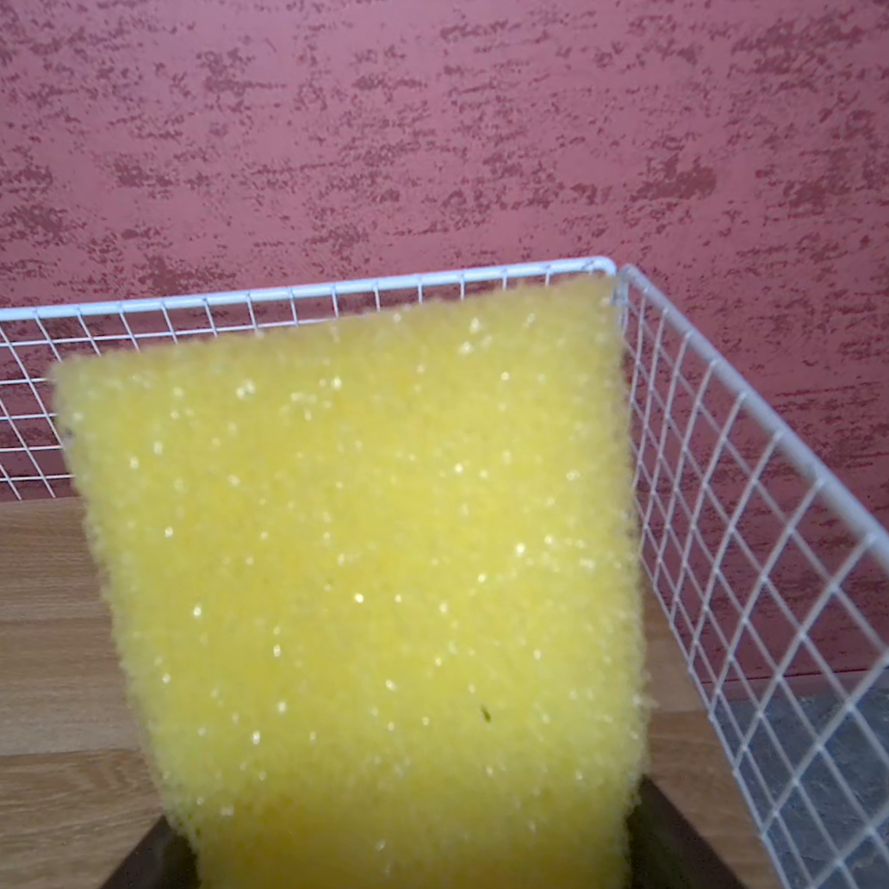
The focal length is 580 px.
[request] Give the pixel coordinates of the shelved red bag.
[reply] No shelved red bag in view, so I can't say.
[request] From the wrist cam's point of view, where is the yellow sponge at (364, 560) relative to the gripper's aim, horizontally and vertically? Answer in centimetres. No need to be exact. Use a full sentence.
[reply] Before approaching the yellow sponge at (364, 560), the arm must first move 0cm to the left and 5cm up.
